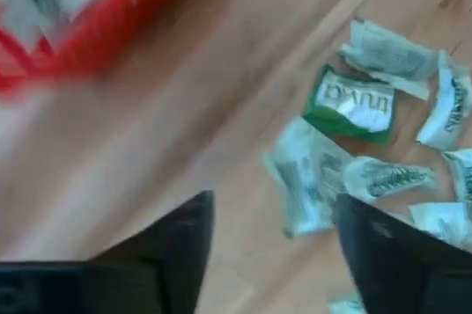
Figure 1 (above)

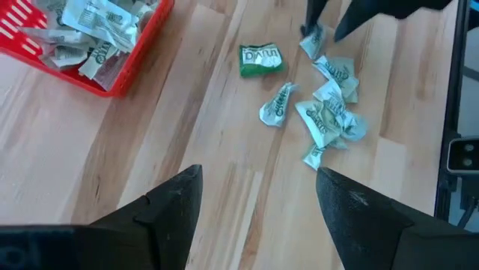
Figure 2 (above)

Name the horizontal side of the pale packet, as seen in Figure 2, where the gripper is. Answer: Right.
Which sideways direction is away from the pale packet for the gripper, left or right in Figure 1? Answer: Left.
